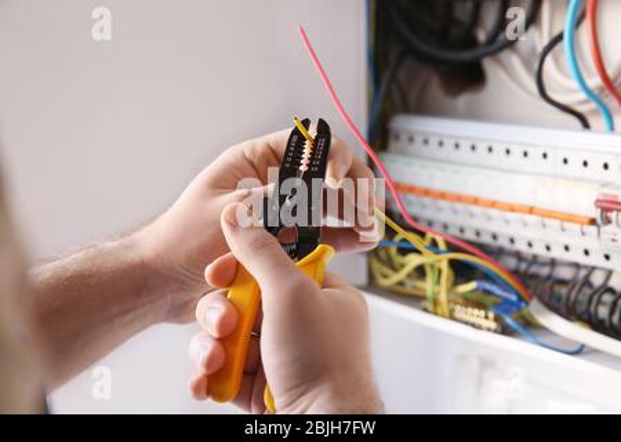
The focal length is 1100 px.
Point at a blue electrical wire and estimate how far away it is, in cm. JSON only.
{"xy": [503, 296], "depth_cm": 78.4}
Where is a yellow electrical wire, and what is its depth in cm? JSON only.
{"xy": [431, 254], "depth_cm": 79.5}
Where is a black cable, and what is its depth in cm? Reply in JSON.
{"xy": [543, 83], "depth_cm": 79.7}
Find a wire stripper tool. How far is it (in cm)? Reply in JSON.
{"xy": [307, 246], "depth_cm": 64.4}
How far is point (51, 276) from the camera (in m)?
0.696
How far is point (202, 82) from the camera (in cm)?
74.5
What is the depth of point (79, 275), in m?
0.703
